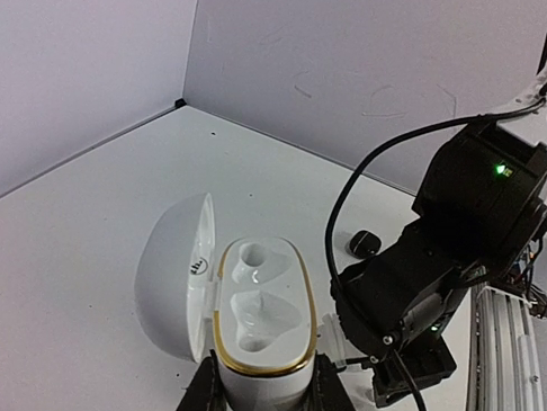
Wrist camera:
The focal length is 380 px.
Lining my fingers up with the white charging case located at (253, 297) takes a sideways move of 0.3 cm left.
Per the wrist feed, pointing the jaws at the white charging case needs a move up.
